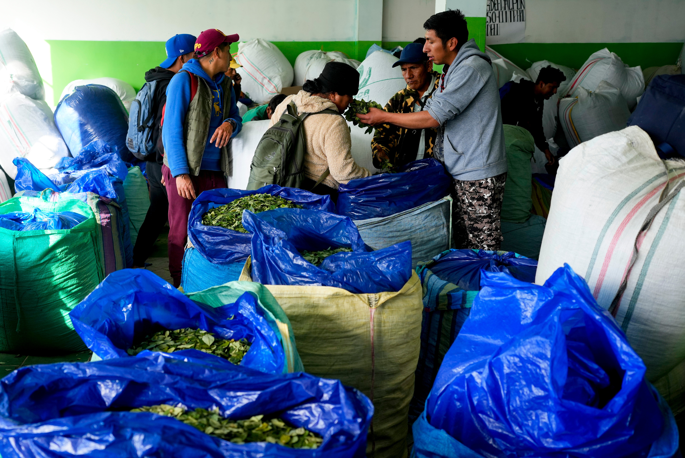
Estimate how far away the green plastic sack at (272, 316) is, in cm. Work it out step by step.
Endpoints: (202, 290), (303, 370)
True span ≈ 29.6 cm
Span in pixels = √((303 - 202)² + (370 - 290)²) = 129 px
Focal length ≈ 530 px
Distance = focal length × true span / span in pixels = 530 × 29.6 / 129 = 121.6 cm
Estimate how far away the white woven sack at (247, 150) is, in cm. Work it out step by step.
Endpoints: (254, 120), (230, 188)
True span ≈ 38.4 cm
Span in pixels = √((254 - 230)² + (188 - 120)²) = 72 px
Distance = focal length × true span / span in pixels = 530 × 38.4 / 72 = 282.7 cm
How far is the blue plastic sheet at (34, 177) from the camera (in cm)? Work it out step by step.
Endpoints: (15, 190), (61, 190)
True span ≈ 24.3 cm
Span in pixels = 61 - 15 = 46 px
Distance = focal length × true span / span in pixels = 530 × 24.3 / 46 = 280.0 cm
